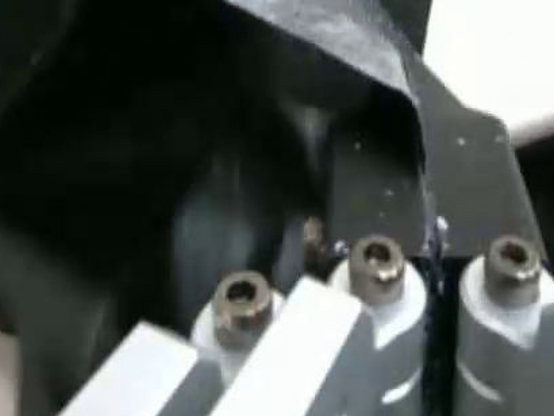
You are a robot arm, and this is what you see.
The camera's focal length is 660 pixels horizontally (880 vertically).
Work out whether point (529, 65) or point (391, 107) is the more distant one.
A) point (529, 65)
B) point (391, 107)

A) point (529, 65)

Work out whether point (479, 95) or point (408, 174) is the more distant one.
A) point (479, 95)
B) point (408, 174)

A) point (479, 95)

Work out whether point (374, 141) or point (538, 88) is the more distant one.
A) point (374, 141)
B) point (538, 88)

B) point (538, 88)

